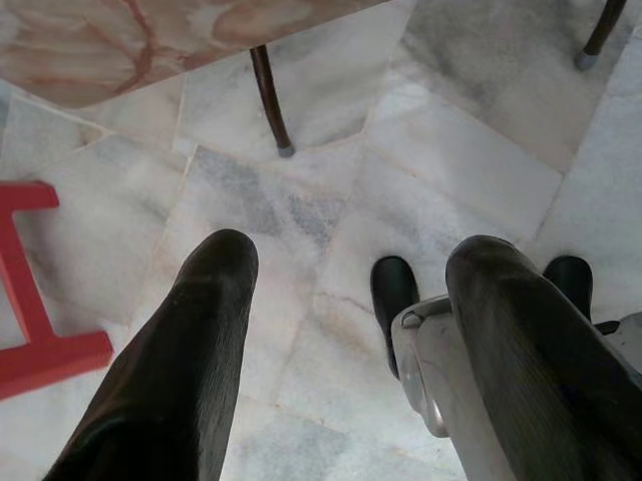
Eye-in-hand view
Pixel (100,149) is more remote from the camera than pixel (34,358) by 123mm.
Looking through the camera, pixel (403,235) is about 634mm away.
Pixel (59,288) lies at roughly 699mm from the camera.
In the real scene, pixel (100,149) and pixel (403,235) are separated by 530mm, point to point.
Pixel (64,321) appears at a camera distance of 698mm.
